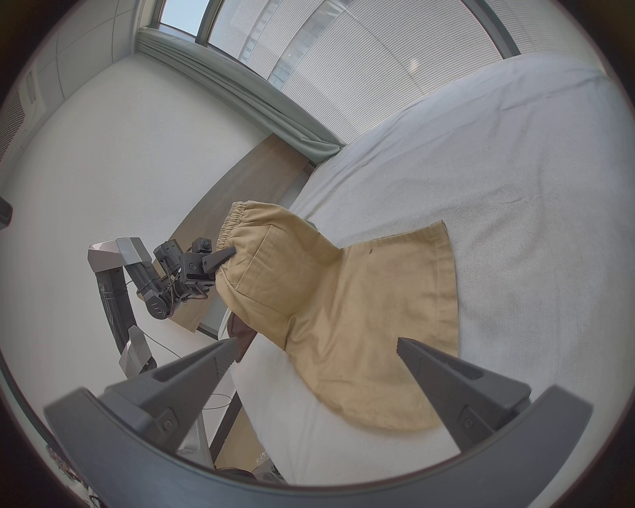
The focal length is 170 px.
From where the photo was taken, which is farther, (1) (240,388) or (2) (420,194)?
(1) (240,388)

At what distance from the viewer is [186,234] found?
0.82m

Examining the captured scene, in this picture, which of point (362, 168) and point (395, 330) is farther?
point (362, 168)

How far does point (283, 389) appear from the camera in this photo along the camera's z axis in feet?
0.85

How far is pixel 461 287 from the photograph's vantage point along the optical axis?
153 mm

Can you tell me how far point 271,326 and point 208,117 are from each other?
5.093 feet

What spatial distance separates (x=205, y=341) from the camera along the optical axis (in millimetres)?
811

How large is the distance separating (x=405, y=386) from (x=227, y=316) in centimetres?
84.5

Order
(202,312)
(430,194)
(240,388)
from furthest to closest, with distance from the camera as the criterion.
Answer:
(202,312)
(240,388)
(430,194)

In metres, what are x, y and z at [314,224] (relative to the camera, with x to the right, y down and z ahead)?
(-0.009, -0.109, 0.606)

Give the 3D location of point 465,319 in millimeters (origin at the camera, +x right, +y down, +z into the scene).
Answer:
(150, 66, 133)

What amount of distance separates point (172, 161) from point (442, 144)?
1.37 metres

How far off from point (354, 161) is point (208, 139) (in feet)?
3.46

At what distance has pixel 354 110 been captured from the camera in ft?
3.25

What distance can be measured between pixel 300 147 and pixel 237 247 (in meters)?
1.22

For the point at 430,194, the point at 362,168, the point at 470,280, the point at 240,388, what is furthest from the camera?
the point at 362,168

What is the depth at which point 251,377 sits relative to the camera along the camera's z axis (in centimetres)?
35.1

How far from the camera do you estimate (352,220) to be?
42.0cm

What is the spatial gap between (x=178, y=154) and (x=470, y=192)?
4.698ft

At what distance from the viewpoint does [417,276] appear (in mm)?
208

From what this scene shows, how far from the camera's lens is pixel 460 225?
0.19 meters

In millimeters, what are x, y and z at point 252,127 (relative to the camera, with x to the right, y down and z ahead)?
(-524, -1036, 1149)

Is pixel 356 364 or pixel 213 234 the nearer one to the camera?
pixel 356 364
